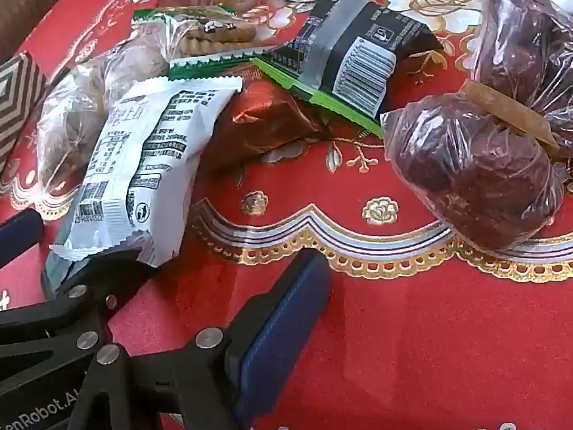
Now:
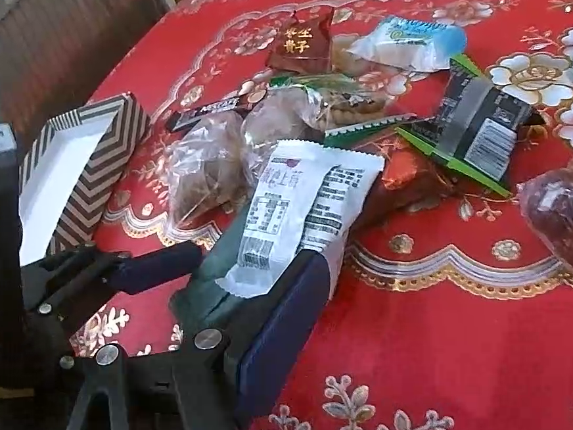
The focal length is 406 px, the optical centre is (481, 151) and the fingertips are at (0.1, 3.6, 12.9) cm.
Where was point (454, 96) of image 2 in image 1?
[321, 14]
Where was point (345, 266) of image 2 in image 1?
[190, 230]
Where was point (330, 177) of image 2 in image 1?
[174, 102]
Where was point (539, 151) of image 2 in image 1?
[433, 83]
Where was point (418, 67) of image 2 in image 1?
out of view
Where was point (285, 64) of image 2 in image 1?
[171, 4]
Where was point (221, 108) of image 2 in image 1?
[104, 57]
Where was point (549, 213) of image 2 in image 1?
[420, 154]
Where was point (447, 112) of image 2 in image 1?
[309, 31]
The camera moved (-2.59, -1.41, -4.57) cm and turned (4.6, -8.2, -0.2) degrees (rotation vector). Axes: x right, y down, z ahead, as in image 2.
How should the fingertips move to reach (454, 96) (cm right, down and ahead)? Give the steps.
Same point in image 1: (321, 14)
Lens distortion: too large to triangulate
Depth by eye ~ 19.4 cm
Right of the camera = (x - centre x) * depth / focal length = (454 - 481) * 19.4 / 406 = -1.3 cm
Down from the camera = (y - centre y) * depth / focal length = (96 - 151) * 19.4 / 406 = -2.6 cm
Offset = (right, down, depth) - fingertips = (-1.3, -2.6, 19.4) - (0.1, 3.6, 12.9) = (-1.4, -6.2, 6.5) cm
Between the fingers? no
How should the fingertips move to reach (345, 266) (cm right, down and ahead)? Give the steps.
Same point in image 1: (190, 230)
Lens distortion: too large to triangulate
Depth by eye ~ 17.8 cm
Right of the camera ~ -6.4 cm
Down from the camera ~ 5.4 cm
Offset = (right, down, depth) - fingertips = (-6.4, 5.4, 17.8) - (0.1, 3.6, 12.9) = (-6.5, 1.8, 4.9) cm
Between the fingers? no
